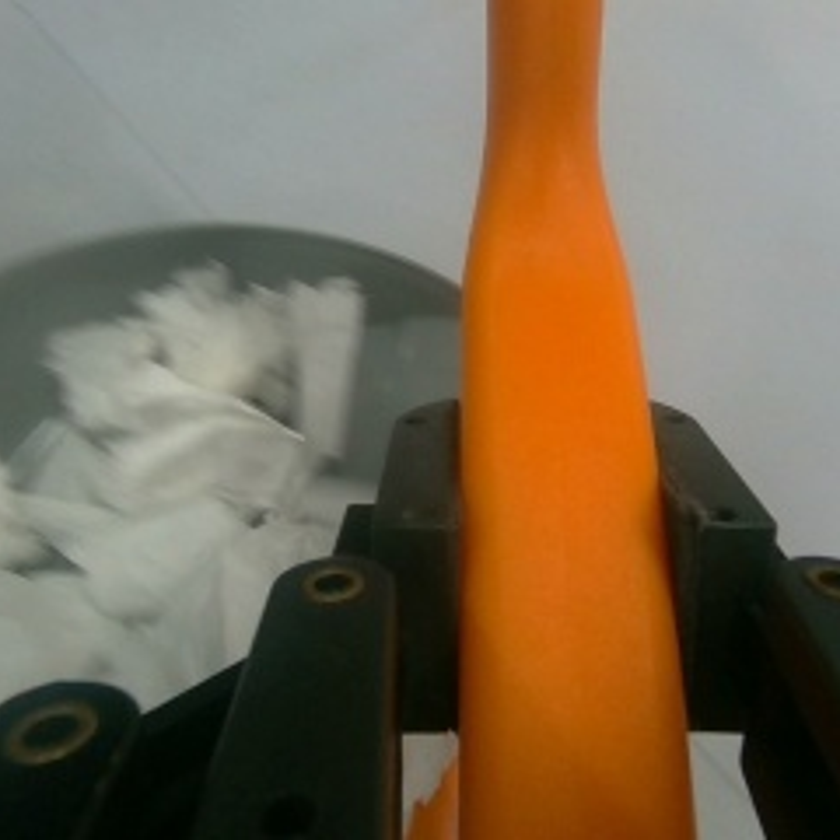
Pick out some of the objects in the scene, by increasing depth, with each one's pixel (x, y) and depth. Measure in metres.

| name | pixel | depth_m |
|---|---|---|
| crumpled white tissue | [134, 568] | 0.188 |
| crumpled white tissue | [61, 523] | 0.194 |
| crumpled white tissue | [54, 460] | 0.203 |
| crumpled white tissue | [236, 453] | 0.207 |
| crumpled white tissue | [113, 376] | 0.218 |
| crumpled white tissue | [211, 341] | 0.226 |
| crumpled white tissue | [327, 320] | 0.232 |

